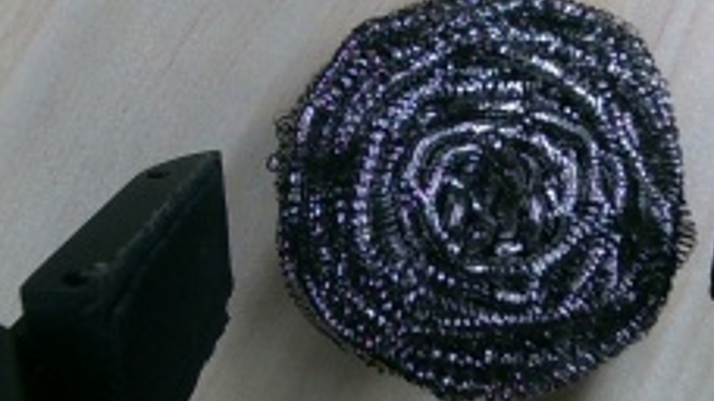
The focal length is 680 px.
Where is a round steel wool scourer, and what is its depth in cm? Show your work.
Pixel: (490, 230)
Edge pixels: (279, 227), (681, 165)
Apparent size = sqrt((681 - 279)^2 + (227 - 165)^2) = 407 px
Physical size ≈ 5.4 cm
Distance from the camera = focal length * physical size / apparent size = 680 * 5.4 / 407 = 9.0 cm
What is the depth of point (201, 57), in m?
0.126
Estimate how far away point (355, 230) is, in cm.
8.7
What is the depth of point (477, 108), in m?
0.087
